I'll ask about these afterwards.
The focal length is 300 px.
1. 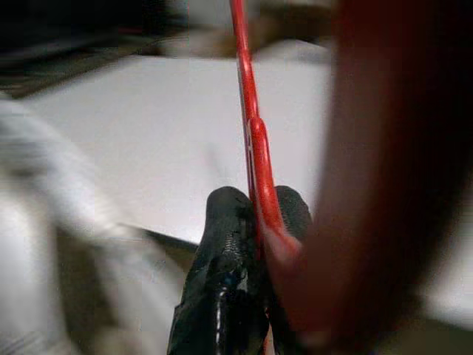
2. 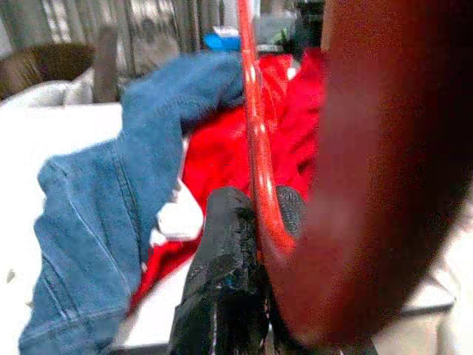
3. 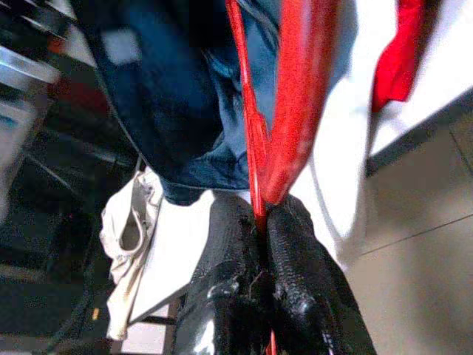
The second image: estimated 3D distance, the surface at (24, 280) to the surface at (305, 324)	0.319m
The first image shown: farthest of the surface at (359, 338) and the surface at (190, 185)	the surface at (190, 185)
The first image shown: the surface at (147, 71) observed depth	0.812m
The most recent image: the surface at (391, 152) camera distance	0.173m
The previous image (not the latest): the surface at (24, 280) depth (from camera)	0.286m
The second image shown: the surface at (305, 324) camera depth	0.065m
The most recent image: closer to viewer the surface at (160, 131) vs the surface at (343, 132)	the surface at (343, 132)
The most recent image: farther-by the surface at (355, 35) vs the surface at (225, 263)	0.108m
